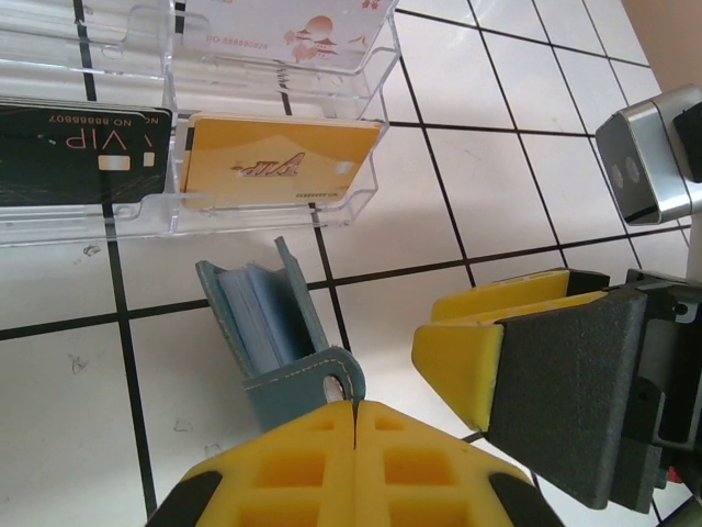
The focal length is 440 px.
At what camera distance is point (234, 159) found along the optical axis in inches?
7.41

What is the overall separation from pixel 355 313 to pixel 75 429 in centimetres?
13.3

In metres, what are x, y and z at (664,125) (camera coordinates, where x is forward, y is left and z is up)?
(0.135, -0.099, 0.044)

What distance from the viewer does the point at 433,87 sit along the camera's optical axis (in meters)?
0.318

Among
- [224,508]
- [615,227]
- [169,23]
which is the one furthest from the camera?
[615,227]

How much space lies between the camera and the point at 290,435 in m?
0.076

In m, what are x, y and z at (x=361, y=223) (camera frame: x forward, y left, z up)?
(0.252, -0.007, 0.025)

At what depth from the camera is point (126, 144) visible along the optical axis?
0.163 metres

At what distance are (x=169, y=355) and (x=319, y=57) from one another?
0.152m

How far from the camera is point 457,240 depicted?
0.283 meters

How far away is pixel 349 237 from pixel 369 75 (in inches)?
4.81

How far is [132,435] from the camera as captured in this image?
0.170 m

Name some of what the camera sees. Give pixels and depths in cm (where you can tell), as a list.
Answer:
- covers [264, 323]
- black VIP card [81, 143]: 15.6 cm
- yellow VIP card [279, 161]: 20.0 cm
- pale patterned card [318, 29]: 19.1 cm

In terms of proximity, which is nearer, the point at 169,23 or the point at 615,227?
the point at 169,23

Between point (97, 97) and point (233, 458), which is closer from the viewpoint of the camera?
point (233, 458)

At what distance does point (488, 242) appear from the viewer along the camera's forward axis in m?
0.295

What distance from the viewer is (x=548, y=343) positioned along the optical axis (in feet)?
0.397

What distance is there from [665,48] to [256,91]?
0.553m
